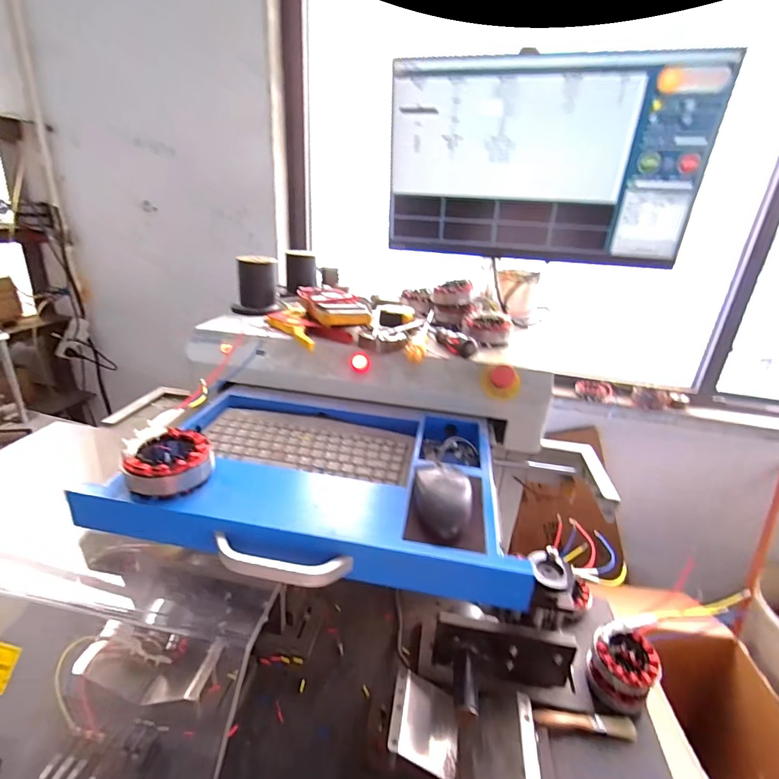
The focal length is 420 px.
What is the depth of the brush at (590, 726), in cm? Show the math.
Opposite edges: (532, 716), (636, 730)
Real size across the view ~ 15.0 cm
Size in the image = sqrt((636 - 532)**2 + (730 - 716)**2) = 105 px
Depth = focal length * real size / size in the image = 420 * 15.0 / 105 = 60.0 cm
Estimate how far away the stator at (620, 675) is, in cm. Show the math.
Opposite edges: (622, 623), (623, 715)
Real size across the view ~ 14.0 cm
Size in the image = sqrt((623 - 622)**2 + (715 - 623)**2) = 92 px
Depth = focal length * real size / size in the image = 420 * 14.0 / 92 = 63.9 cm
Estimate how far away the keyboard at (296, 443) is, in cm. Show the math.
Opposite edges: (204, 428), (410, 462)
Real size across the view ~ 29.6 cm
Size in the image = sqrt((410 - 204)**2 + (462 - 428)**2) = 209 px
Depth = focal length * real size / size in the image = 420 * 29.6 / 209 = 59.5 cm
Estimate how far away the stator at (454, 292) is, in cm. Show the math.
Opposite edges: (431, 293), (472, 292)
Real size across the view ~ 8.4 cm
Size in the image = sqrt((472 - 431)**2 + (293 - 292)**2) = 41 px
Depth = focal length * real size / size in the image = 420 * 8.4 / 41 = 86.0 cm
